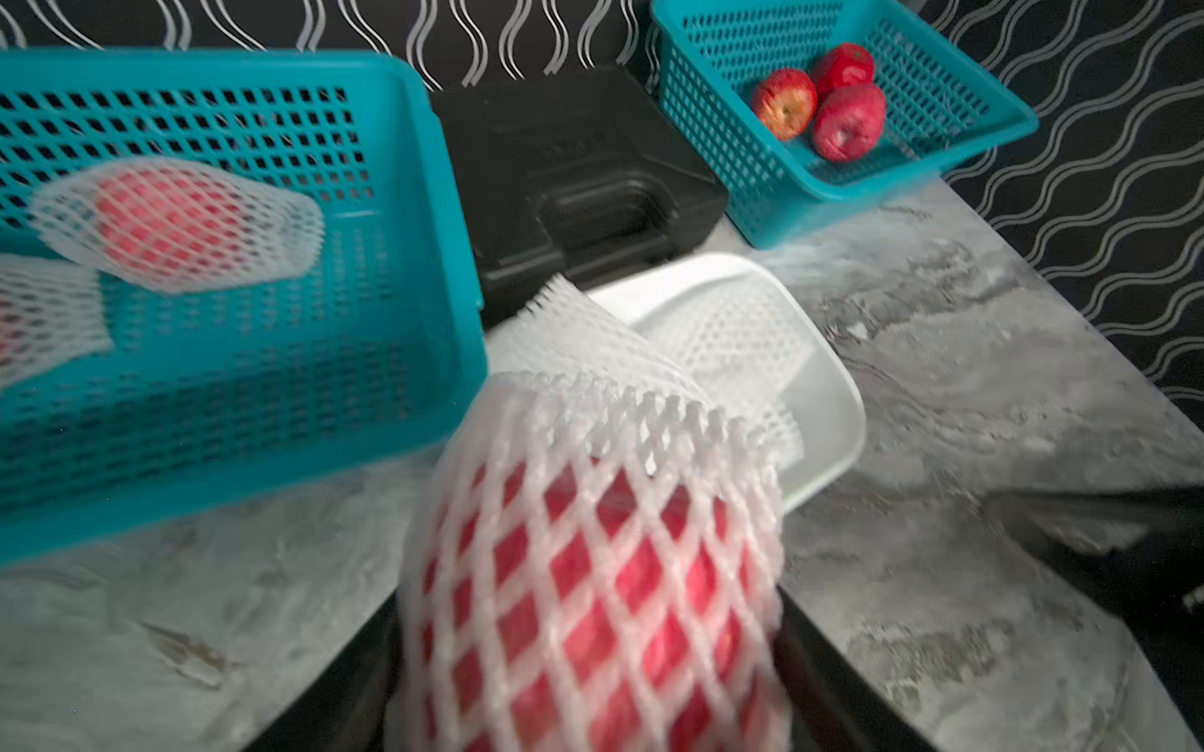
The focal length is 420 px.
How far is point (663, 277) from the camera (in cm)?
29.6
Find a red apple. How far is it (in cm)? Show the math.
Location: (784, 98)
Edges: (767, 78), (807, 124)
Size in pixels = √((807 − 767)² + (124 − 78)²) = 61 px
Actual size ≈ 6.5 cm
Depth = focal length × actual size / size in pixels = 420 × 6.5 / 61 = 44.8 cm
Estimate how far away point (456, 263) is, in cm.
22.4
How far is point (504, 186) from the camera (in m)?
0.306
